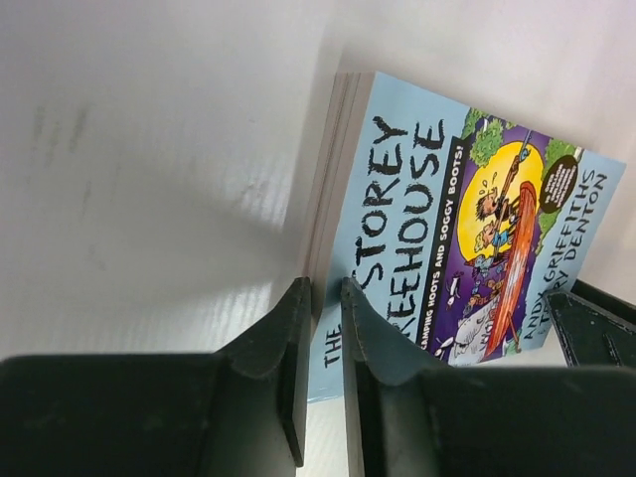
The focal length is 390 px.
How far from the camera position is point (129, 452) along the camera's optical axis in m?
0.03

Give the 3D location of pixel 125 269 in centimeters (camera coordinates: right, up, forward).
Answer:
(-6.2, -1.0, 12.2)

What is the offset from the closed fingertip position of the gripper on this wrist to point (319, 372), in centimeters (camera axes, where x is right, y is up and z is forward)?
(-0.2, -3.5, 0.7)

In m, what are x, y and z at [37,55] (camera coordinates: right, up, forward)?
(-0.070, 0.045, 0.094)

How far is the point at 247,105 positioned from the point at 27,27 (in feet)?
0.19

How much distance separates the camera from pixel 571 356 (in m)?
0.23

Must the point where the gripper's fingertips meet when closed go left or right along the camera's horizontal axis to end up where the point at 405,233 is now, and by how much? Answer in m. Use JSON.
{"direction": "right", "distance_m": 0.033}

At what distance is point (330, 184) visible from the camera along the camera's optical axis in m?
0.14

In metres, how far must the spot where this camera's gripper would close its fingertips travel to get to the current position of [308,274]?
0.009

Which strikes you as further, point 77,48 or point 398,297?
point 398,297

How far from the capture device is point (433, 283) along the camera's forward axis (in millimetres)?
178

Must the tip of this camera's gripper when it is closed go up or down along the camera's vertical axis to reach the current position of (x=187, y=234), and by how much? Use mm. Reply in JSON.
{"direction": "up", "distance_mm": 21}

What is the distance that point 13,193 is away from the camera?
0.331 ft

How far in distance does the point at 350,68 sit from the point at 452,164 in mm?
58

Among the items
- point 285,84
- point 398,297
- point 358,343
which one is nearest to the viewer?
point 358,343

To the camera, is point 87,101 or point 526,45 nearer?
point 87,101

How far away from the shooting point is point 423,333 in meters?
0.18

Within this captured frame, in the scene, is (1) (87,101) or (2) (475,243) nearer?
(1) (87,101)

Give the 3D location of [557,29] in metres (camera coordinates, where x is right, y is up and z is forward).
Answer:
(0.114, 0.102, 0.186)

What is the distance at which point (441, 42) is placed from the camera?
0.505 feet

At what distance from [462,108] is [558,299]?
0.15 meters

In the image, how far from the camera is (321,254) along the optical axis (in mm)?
146

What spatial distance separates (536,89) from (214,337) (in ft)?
0.63

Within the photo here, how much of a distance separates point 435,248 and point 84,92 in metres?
0.14

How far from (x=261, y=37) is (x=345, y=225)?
0.221 ft

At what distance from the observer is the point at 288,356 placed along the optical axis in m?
0.08

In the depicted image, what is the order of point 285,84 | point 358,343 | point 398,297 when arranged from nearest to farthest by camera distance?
point 358,343 → point 285,84 → point 398,297
